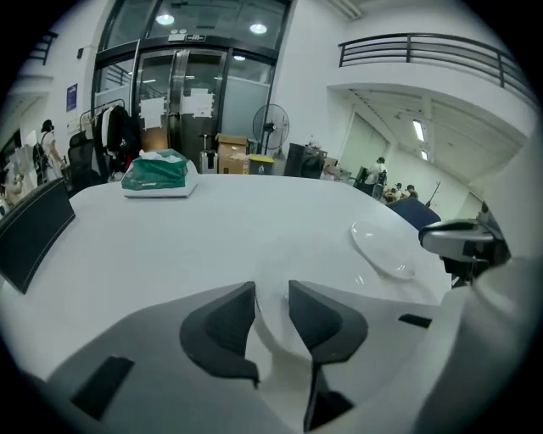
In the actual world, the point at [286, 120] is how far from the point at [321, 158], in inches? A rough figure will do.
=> Roughly 41 in
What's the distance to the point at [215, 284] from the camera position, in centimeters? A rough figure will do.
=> Roughly 12 cm
